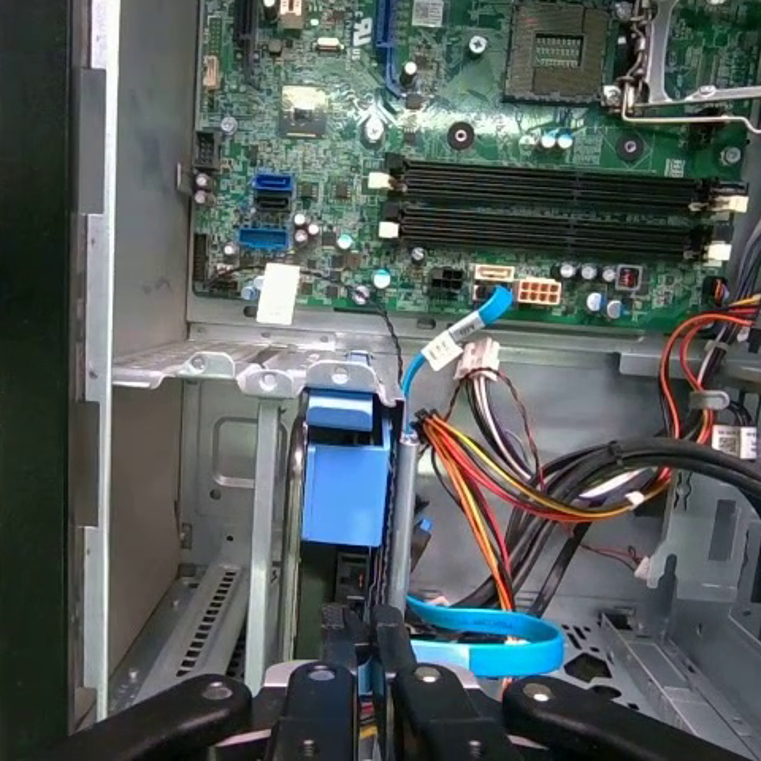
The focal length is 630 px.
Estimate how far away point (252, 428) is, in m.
0.325
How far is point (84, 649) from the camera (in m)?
0.164
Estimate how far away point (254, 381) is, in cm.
16.1
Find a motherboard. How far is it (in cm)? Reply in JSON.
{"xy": [428, 154], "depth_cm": 28.6}
